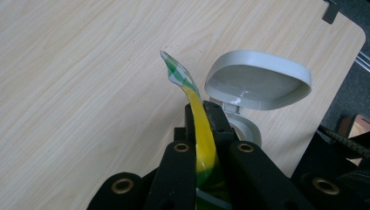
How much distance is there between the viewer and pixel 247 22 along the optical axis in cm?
33.6

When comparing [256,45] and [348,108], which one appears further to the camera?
[348,108]

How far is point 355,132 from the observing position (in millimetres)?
914

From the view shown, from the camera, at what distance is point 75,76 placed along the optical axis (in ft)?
0.929

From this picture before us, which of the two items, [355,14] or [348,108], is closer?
[348,108]

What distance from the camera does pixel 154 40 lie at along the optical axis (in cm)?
30.9

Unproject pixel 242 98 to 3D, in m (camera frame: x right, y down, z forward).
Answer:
(0.057, -0.007, 0.188)

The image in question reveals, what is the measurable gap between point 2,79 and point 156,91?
221mm

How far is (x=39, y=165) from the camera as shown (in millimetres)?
254

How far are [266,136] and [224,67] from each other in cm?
21.1

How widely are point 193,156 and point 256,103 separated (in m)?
0.138

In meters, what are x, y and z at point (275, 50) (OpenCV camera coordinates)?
(0.159, -0.096, 0.332)

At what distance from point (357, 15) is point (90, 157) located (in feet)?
5.123

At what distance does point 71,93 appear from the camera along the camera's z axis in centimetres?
27.7

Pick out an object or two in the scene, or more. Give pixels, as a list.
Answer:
- flat green-and-white checked seal strip (179, 75)

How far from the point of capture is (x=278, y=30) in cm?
34.0

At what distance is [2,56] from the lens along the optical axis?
0.909 ft

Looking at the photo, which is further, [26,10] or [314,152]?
[314,152]
